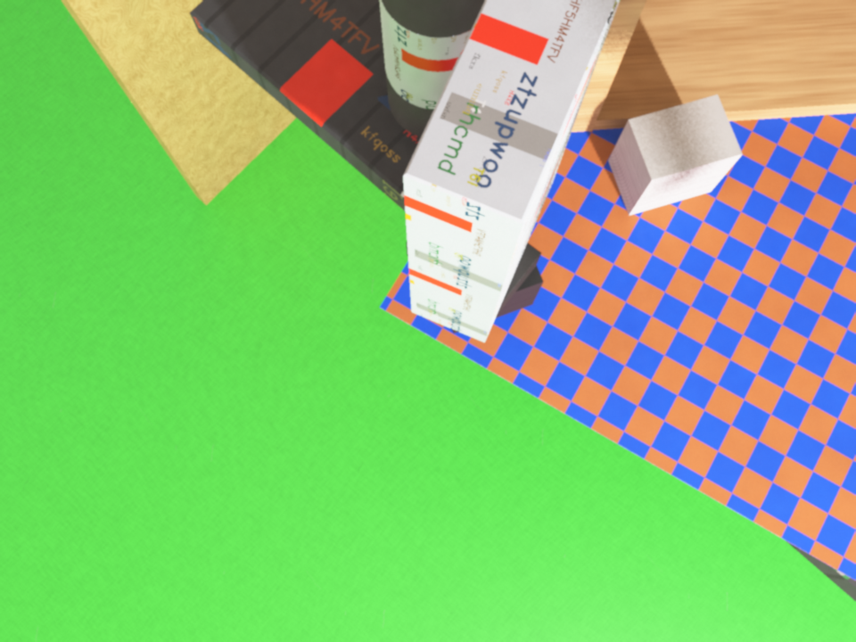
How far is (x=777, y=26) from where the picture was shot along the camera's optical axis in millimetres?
538

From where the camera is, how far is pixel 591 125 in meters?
0.53

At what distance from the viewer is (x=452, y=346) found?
0.50 meters

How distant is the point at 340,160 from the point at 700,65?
0.84 m

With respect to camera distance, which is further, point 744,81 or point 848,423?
point 744,81

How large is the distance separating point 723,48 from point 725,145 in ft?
0.31

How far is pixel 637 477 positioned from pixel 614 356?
29.68 inches

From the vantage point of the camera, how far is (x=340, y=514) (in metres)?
1.20

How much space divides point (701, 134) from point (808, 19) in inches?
5.35

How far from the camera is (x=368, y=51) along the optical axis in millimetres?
550

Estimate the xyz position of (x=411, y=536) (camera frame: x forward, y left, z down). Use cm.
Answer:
(118.9, 2.2, 29.3)

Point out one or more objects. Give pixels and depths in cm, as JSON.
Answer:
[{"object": "block", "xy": [673, 154], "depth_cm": 47.3}]

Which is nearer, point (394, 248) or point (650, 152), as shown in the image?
point (650, 152)

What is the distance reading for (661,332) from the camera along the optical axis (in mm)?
507

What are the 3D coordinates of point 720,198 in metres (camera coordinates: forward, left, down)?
(0.526, -0.176, -0.074)

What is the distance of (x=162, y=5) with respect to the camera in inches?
35.56

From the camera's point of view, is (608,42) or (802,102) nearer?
(608,42)

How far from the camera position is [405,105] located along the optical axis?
0.51m
